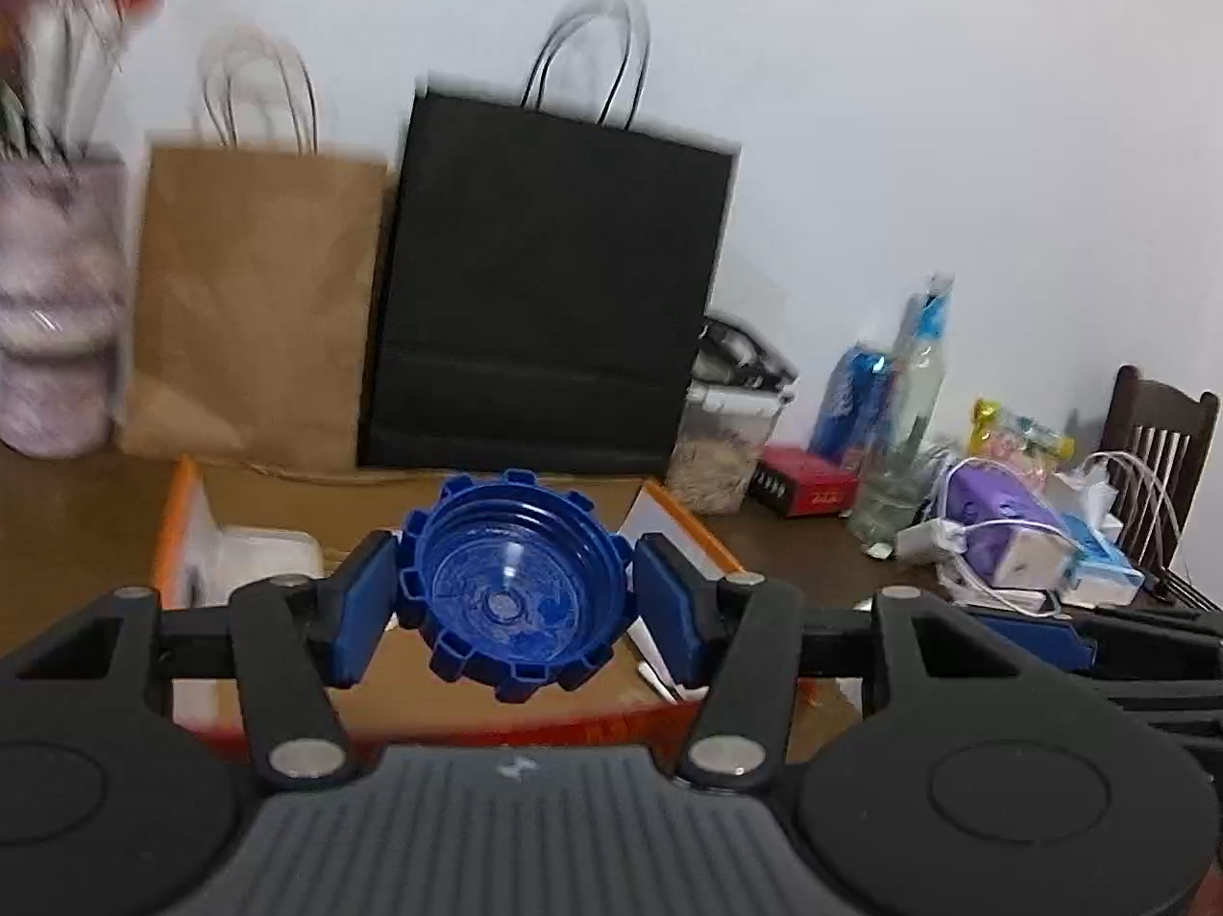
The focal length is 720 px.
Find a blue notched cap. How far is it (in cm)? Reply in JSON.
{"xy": [512, 602], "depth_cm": 14.7}
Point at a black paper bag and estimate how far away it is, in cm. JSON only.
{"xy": [553, 300], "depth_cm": 54.0}
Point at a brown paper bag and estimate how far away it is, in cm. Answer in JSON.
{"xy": [256, 309], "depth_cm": 53.5}
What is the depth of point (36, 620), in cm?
32.6
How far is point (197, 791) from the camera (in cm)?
5.1
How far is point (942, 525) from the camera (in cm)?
56.3
